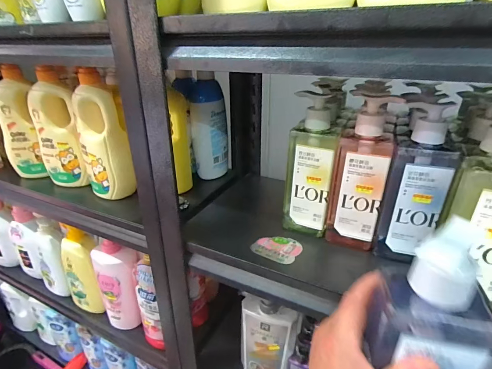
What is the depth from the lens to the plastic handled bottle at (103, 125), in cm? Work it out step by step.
Edge pixels: (88, 67), (115, 200)
Actual size across the view ~ 25.5 cm
Apparent size = sqrt((115 - 88)**2 + (200 - 67)**2) = 136 px
Focal length ~ 310 px
Distance from the camera = focal length * actual size / apparent size = 310 * 25.5 / 136 = 58.1 cm
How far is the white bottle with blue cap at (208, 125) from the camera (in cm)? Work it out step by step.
Edge pixels: (203, 71), (213, 179)
Actual size across the view ~ 23.2 cm
Apparent size = sqrt((213 - 203)**2 + (179 - 71)**2) = 108 px
Distance from the camera = focal length * actual size / apparent size = 310 * 23.2 / 108 = 66.6 cm
